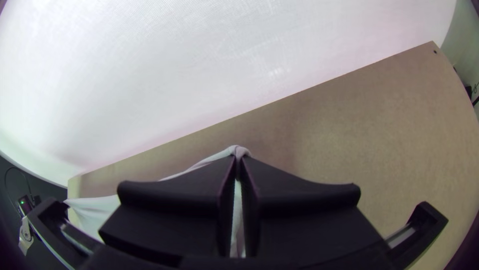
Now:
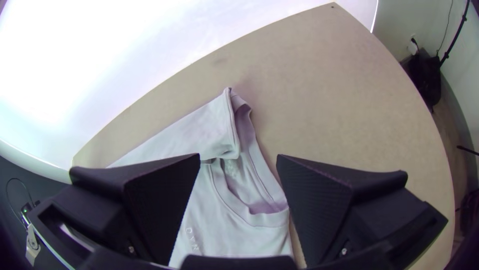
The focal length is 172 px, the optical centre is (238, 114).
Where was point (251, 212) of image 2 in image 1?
out of view
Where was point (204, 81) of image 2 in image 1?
hidden
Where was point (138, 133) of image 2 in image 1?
hidden
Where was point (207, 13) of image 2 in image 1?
[226, 34]
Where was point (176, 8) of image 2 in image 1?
[151, 21]
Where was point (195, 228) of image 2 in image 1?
out of view
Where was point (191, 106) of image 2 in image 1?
hidden
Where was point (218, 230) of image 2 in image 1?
out of view
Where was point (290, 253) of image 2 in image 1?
out of view
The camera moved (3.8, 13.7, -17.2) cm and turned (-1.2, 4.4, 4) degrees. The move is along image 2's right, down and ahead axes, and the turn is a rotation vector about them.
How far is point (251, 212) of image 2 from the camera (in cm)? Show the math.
Same point in image 1: out of view, so can't triangulate
Depth ≈ 20.9 cm
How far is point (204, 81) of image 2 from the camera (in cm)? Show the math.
Same point in image 1: hidden, so can't triangulate
Depth ≈ 33.3 cm
